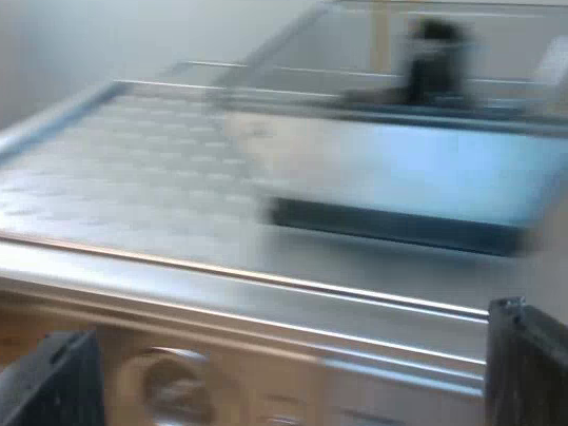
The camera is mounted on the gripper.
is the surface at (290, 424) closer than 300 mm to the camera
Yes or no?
yes

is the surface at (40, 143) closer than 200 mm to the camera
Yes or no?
no

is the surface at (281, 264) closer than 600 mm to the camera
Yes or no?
yes

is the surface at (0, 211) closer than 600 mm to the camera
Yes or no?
yes

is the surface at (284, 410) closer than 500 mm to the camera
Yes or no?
yes

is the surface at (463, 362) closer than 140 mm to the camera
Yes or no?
no

